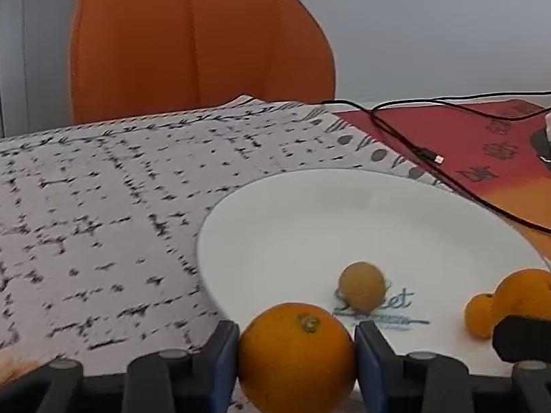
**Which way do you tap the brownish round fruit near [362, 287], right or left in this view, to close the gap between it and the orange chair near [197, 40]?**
Left.

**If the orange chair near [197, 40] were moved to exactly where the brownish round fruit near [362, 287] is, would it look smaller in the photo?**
No.

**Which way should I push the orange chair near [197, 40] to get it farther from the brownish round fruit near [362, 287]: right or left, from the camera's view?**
Left.

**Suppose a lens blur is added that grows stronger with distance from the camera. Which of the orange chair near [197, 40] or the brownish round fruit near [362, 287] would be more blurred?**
The orange chair.

